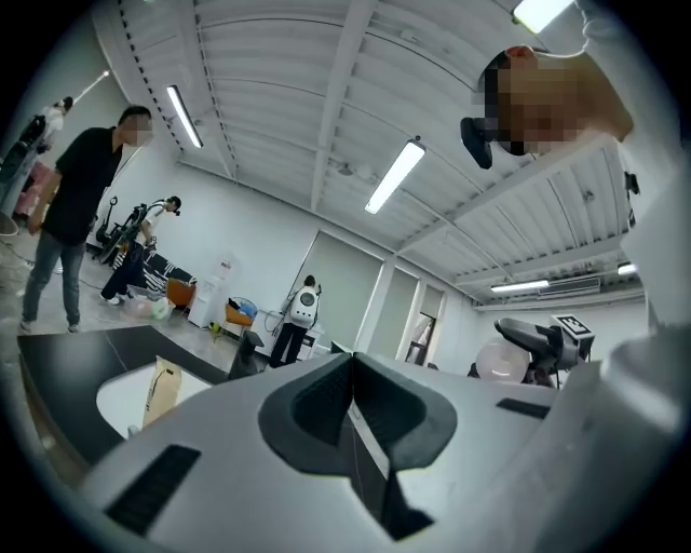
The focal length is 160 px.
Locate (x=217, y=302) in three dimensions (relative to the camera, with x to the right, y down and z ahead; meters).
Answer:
(-2.245, 0.473, 2.319)

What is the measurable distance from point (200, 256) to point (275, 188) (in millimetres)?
1944

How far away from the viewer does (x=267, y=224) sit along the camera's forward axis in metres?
2.89

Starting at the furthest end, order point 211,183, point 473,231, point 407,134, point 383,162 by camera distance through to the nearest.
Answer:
1. point 211,183
2. point 473,231
3. point 383,162
4. point 407,134

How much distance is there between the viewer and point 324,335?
294.1 cm

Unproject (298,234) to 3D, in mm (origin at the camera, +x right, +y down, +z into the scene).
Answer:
(-991, -787, 3048)

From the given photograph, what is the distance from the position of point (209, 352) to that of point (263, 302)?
1.22 meters

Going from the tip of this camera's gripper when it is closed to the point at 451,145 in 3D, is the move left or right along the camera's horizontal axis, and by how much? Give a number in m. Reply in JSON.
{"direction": "right", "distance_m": 1.004}

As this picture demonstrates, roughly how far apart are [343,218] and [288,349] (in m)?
2.44

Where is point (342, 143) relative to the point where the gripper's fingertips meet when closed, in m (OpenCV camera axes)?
(-0.087, -1.625, 1.516)

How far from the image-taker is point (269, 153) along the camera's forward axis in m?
2.07

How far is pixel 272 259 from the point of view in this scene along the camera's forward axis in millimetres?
2826

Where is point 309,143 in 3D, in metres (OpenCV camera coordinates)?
(-0.515, -1.699, 1.727)

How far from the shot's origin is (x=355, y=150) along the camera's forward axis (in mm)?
1683

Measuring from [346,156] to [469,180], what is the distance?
4.958ft

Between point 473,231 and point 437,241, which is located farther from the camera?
point 437,241

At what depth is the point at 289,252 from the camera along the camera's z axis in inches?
116.06

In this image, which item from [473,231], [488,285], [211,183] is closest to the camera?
[473,231]

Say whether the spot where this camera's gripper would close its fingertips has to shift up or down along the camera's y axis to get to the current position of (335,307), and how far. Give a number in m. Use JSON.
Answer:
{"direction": "down", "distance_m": 0.564}

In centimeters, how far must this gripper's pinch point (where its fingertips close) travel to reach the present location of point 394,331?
355.8

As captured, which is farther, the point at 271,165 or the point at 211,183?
the point at 211,183

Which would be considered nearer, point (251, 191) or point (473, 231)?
point (473, 231)

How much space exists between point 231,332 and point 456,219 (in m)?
3.78

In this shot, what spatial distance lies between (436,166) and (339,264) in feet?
7.63

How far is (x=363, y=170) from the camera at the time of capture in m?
1.63

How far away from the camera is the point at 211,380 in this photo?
34.6 cm

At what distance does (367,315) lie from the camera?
3193 millimetres
